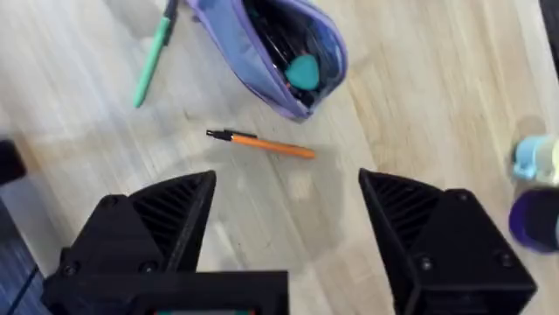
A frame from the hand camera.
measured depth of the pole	not in view
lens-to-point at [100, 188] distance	0.397 m
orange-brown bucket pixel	not in the image
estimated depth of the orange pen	0.412 m
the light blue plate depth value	light blue plate not visible
